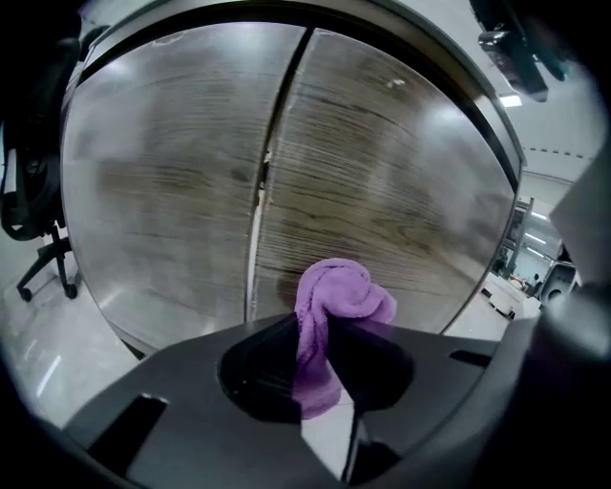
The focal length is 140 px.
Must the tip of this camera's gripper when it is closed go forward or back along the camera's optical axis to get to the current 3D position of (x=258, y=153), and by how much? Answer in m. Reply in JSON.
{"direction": "back", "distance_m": 0.027}

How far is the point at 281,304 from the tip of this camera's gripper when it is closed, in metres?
0.037

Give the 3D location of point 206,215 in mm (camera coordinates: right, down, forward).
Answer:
(-74, -21, 93)

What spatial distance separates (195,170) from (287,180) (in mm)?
68

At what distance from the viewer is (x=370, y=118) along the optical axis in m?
0.077

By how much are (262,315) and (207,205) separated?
115 mm

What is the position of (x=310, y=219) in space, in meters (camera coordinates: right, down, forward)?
(0.002, -0.018, 0.103)

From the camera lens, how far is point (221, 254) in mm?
105

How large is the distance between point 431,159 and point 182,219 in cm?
21.0

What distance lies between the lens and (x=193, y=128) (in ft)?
0.220

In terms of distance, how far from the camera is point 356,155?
89mm

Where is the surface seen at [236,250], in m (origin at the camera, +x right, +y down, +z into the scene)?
(-0.055, 0.005, 0.105)

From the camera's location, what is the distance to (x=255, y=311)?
13.2 centimetres

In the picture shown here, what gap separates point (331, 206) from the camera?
0.101 m

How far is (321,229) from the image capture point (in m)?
0.106

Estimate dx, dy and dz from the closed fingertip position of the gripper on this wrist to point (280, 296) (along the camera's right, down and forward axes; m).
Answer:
(-0.032, -0.006, 0.014)

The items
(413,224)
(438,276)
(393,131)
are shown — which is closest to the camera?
(393,131)

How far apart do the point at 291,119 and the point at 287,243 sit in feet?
0.282

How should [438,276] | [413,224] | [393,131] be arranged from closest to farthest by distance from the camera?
[393,131] → [413,224] → [438,276]

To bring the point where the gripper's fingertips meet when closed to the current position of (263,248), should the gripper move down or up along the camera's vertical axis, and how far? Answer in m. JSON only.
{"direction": "up", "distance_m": 0.050}

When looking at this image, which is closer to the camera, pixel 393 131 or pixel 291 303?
pixel 393 131

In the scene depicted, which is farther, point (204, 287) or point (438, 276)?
point (438, 276)

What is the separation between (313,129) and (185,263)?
146mm

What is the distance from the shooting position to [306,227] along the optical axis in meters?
0.105

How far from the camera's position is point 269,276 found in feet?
0.381

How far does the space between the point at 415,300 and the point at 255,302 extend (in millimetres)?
186

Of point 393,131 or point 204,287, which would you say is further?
point 204,287
